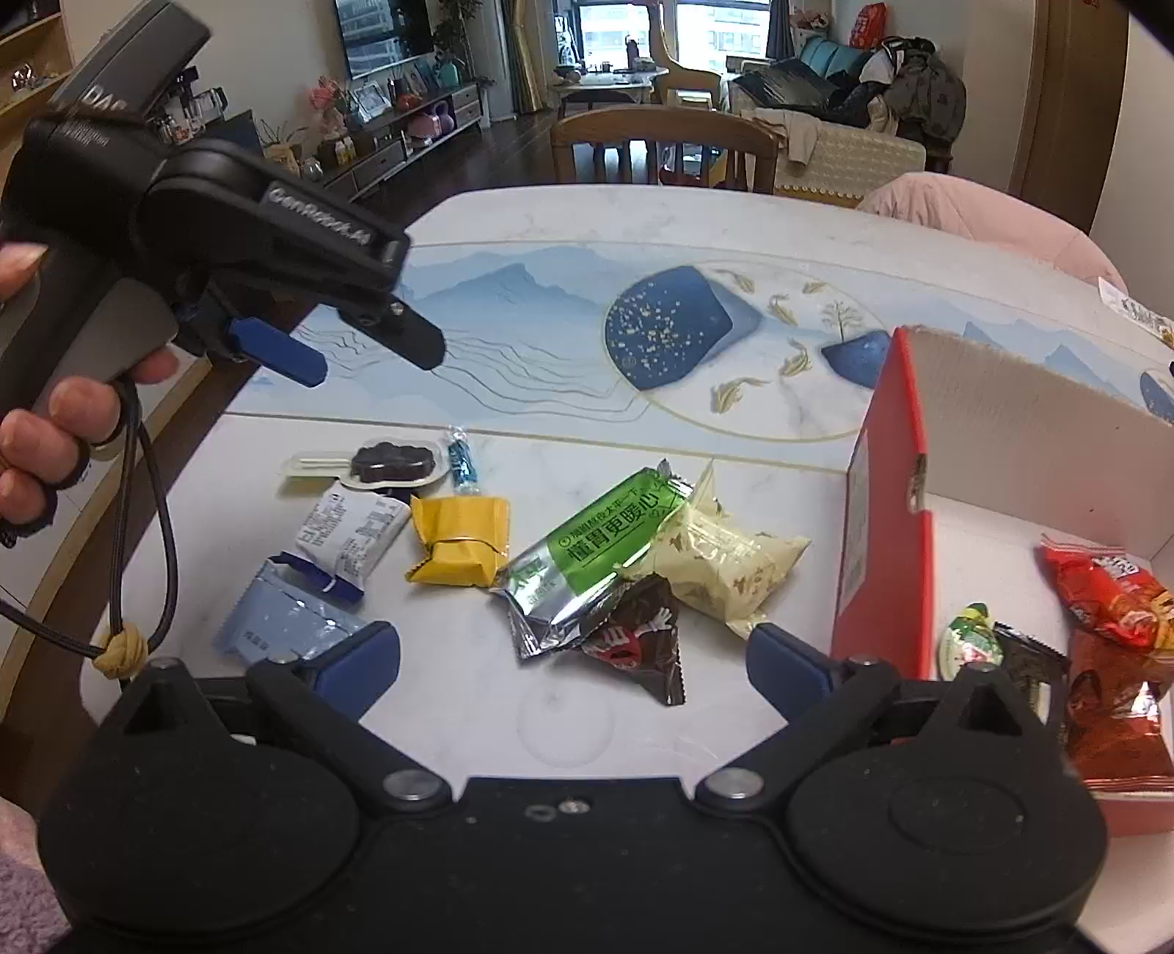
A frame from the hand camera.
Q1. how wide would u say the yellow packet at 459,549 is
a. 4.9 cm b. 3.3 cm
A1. a.

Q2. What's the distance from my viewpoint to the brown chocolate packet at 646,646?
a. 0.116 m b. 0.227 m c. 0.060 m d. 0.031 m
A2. b.

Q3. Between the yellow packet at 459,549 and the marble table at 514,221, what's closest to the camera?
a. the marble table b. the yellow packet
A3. b.

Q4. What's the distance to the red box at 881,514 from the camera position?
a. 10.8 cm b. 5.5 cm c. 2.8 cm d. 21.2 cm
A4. d.

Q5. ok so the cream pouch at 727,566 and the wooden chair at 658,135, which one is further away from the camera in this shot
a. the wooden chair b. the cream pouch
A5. a.

